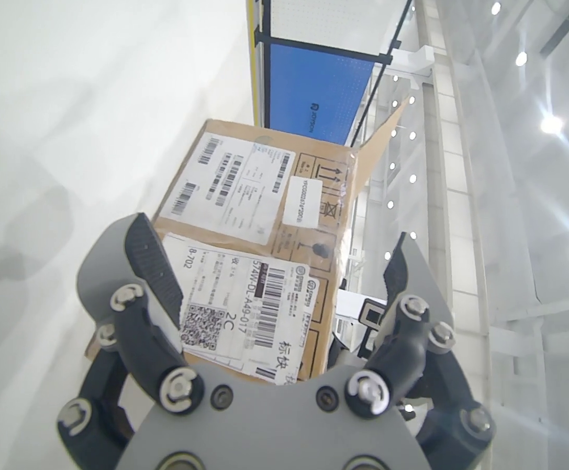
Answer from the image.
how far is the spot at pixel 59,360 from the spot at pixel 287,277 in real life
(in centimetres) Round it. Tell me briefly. Just about 15 cm.
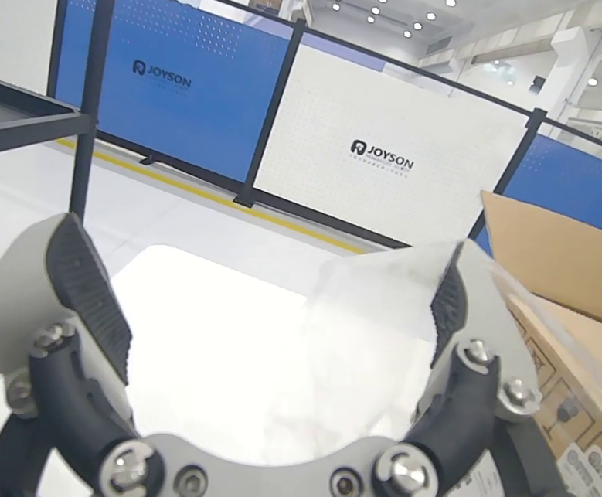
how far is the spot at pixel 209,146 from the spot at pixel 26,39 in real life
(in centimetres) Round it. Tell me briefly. Just about 139 cm.
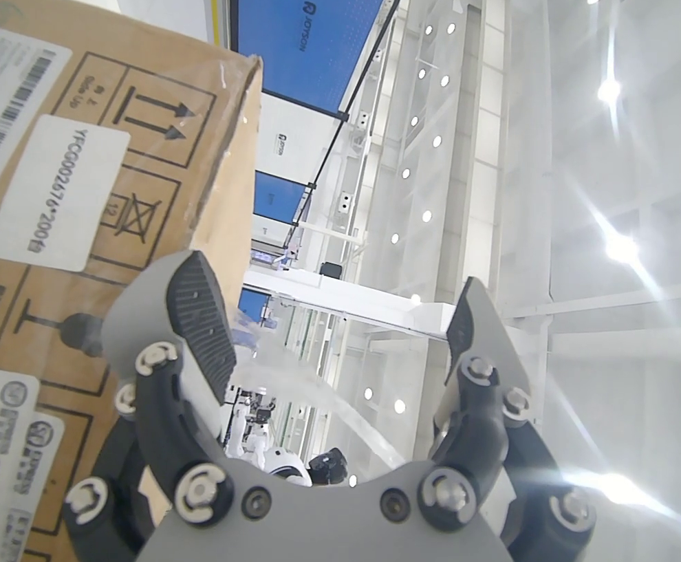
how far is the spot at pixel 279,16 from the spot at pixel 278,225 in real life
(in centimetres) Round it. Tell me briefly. Just about 328 cm.
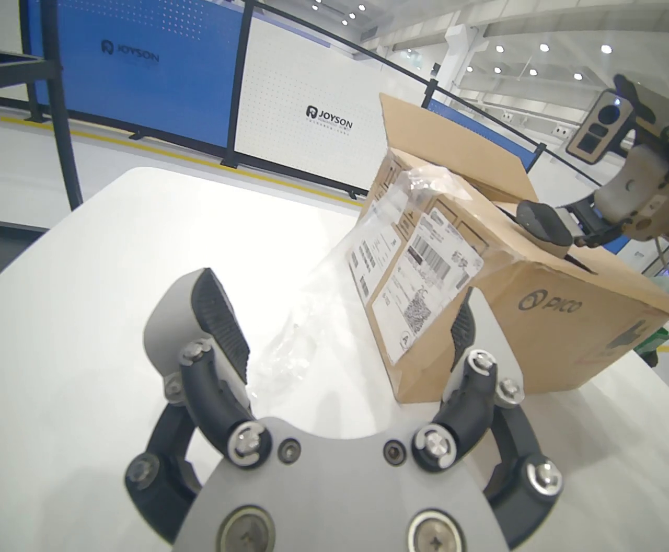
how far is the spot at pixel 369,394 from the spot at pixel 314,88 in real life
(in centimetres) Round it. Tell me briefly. Just about 234 cm.
